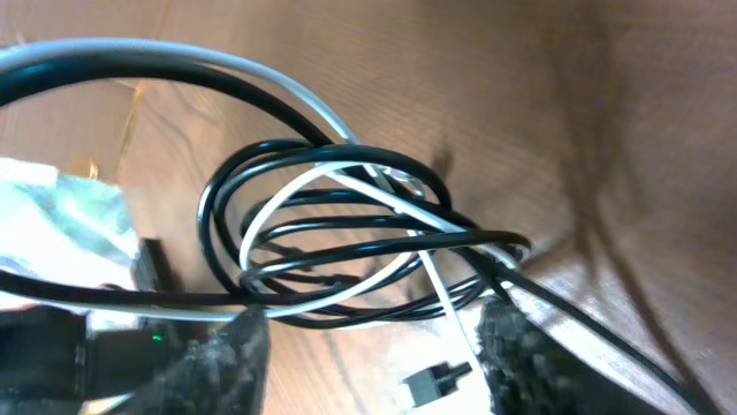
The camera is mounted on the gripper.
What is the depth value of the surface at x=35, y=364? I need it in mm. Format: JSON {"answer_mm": 301}
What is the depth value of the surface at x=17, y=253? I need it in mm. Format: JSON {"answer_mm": 796}
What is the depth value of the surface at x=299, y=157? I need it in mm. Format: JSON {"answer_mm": 105}
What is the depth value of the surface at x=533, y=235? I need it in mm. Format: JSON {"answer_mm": 168}
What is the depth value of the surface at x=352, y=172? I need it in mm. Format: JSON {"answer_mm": 118}
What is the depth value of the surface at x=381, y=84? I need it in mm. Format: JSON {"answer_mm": 254}
